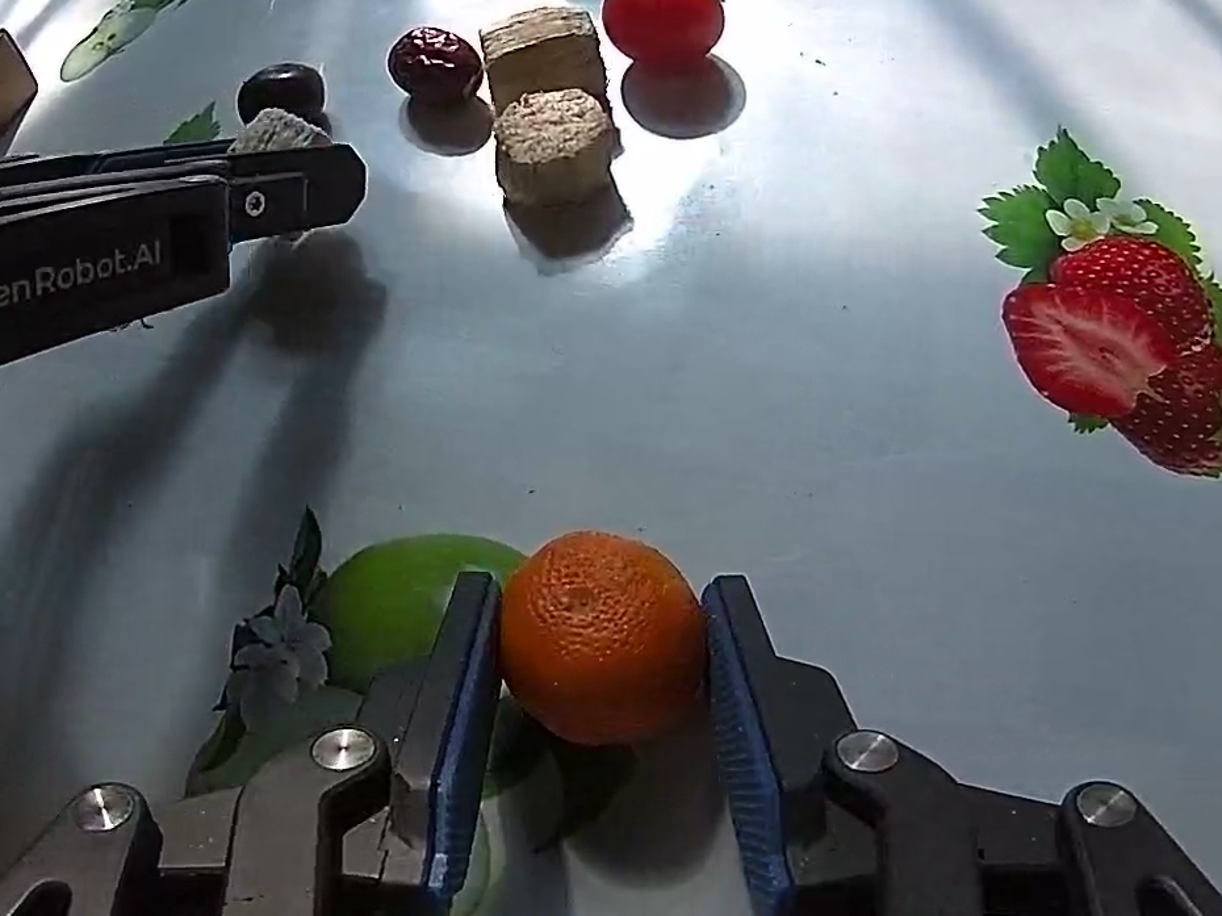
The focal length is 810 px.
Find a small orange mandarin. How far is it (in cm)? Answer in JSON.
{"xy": [602, 636], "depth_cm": 10.7}
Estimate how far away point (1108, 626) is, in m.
0.115
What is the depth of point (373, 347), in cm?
17.6
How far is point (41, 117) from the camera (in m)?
0.290
